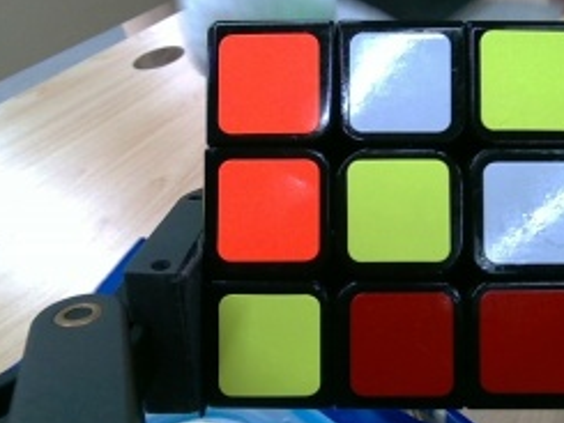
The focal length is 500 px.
The real-world distance between the puzzle cube located at (399, 212) and pixel (26, 104) is approximately 18.1 inches.
Measured from the camera, the puzzle cube located at (399, 212) is 2.9 inches away.
The depth of pixel (102, 155) is 14.1 inches.
The distance from pixel (240, 343) to pixel (210, 334) is 0.2 inches.
